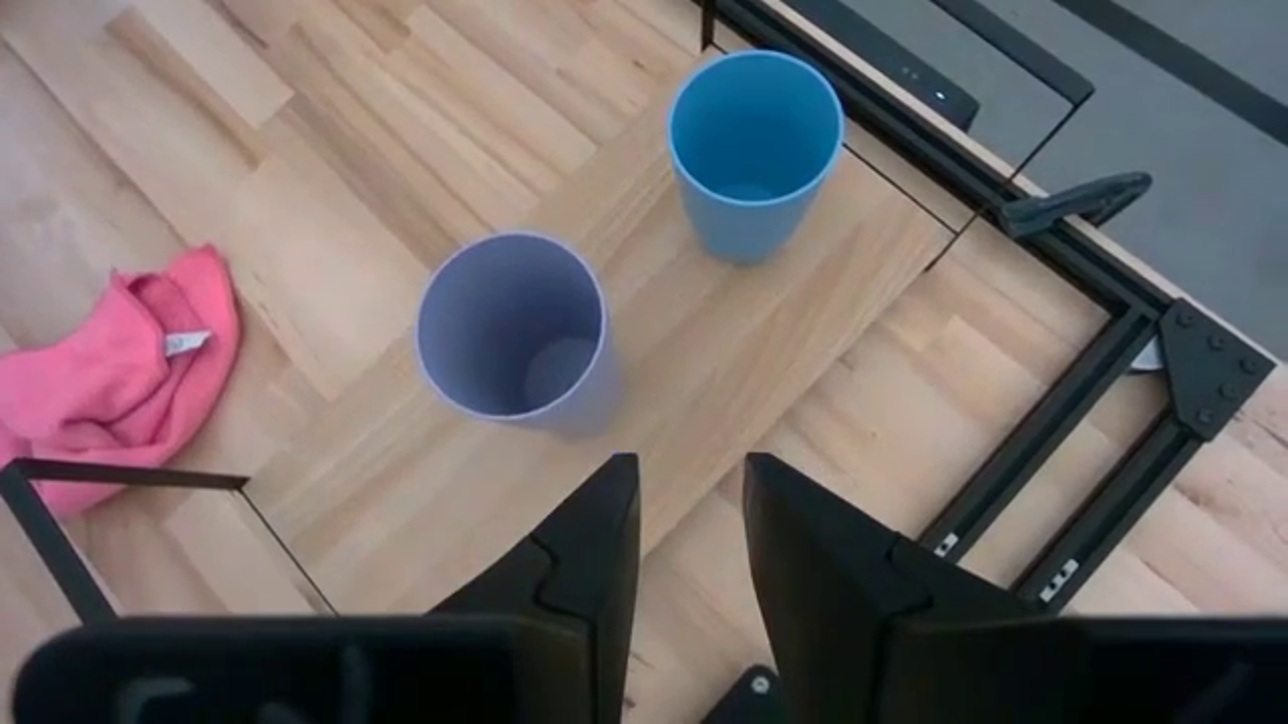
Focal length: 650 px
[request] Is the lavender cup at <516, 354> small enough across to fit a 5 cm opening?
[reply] no
